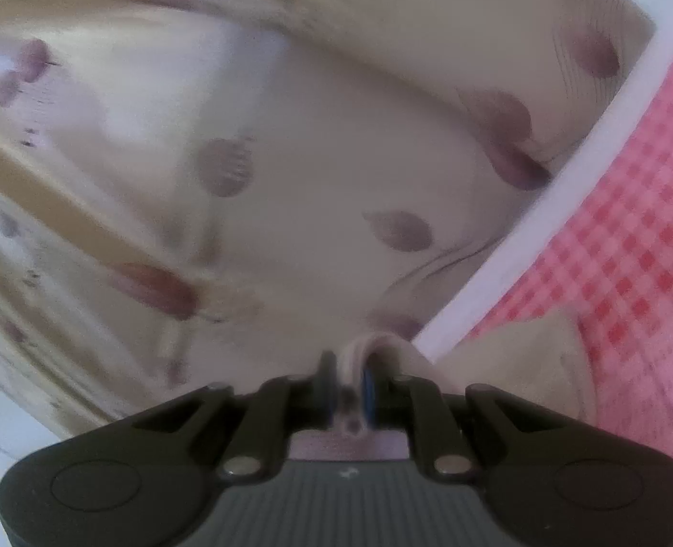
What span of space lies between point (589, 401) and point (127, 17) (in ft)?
1.771

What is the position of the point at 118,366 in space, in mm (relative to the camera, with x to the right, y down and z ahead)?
(-459, 197, 620)

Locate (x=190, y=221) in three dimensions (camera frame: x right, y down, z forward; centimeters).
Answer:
(-18.6, -6.5, 41.7)

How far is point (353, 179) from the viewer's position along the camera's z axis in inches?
14.54

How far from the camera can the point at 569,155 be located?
0.954ft

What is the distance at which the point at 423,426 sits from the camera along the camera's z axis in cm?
6.6

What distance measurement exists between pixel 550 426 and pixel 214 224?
41.8 centimetres

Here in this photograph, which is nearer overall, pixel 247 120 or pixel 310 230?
pixel 247 120

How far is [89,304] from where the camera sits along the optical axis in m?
0.547

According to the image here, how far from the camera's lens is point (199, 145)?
36.0 cm

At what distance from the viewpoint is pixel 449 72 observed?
0.266 meters

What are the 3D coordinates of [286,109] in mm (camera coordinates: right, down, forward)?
(-52, -167, 331)

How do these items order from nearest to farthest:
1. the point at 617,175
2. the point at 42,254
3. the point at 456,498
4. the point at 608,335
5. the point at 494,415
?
the point at 456,498 < the point at 494,415 < the point at 608,335 < the point at 617,175 < the point at 42,254

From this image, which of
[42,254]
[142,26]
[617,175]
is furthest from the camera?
[42,254]

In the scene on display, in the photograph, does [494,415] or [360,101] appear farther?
[360,101]

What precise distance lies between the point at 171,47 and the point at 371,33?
0.215 metres

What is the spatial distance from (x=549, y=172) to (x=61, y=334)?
0.907 metres

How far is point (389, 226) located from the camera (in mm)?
396

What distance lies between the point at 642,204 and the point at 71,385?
1022 millimetres

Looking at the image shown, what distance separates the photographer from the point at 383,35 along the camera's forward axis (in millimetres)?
254

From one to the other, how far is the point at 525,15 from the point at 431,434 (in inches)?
13.85

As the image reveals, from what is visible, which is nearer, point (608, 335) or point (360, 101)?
point (608, 335)

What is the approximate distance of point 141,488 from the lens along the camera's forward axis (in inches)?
1.73
